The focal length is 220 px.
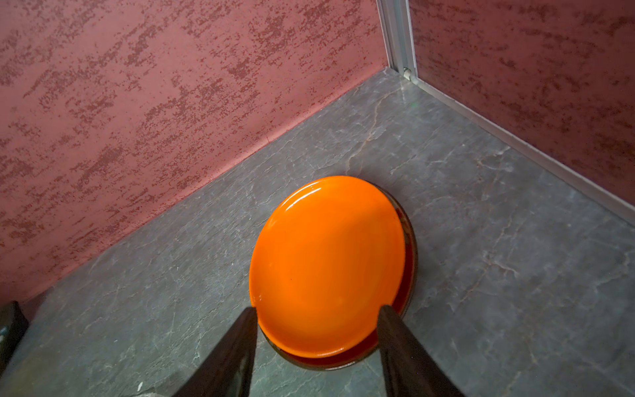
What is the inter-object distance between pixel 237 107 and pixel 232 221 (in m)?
0.187

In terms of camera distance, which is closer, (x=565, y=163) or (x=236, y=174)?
(x=565, y=163)

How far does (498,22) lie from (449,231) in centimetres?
19.8

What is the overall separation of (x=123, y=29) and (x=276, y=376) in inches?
16.52

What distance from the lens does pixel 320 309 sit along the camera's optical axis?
7.46 inches

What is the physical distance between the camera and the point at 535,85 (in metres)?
0.212

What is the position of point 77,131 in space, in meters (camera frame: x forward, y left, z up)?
(0.349, 0.373, 0.092)

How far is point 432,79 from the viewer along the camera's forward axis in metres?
0.364

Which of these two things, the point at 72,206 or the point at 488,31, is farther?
the point at 72,206

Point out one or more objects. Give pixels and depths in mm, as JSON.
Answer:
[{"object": "orange plate", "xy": [326, 261], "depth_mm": 212}]

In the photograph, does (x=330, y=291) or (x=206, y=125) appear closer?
(x=330, y=291)

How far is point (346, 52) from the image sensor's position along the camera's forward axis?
380mm

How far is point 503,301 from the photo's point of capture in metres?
0.151

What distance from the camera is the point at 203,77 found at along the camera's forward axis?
347 millimetres

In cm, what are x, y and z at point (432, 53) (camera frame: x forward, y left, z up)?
(33.3, -17.9, 19.7)

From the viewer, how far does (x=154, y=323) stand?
290 millimetres

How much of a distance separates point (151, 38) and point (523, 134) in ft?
1.579

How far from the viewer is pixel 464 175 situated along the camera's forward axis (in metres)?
0.211
